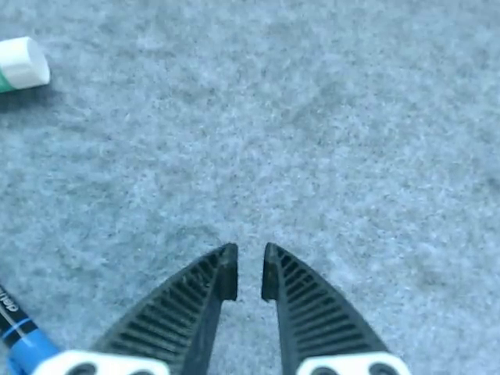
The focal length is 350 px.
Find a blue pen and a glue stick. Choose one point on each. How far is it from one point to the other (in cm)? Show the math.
Blue pen: at (19, 344), depth ~ 12.5 cm
Glue stick: at (19, 64), depth ~ 14.2 cm
Difference across the image ~ 10.6 cm
Depth difference = 14.2 - 12.5 = 1.7 cm
Distance = sqrt(difference across the image**2 + depth difference**2) = sqrt(10.6**2 + 1.7**2) = 10.7 cm
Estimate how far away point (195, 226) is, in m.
0.15
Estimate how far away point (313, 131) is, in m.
0.16
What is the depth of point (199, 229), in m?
0.15
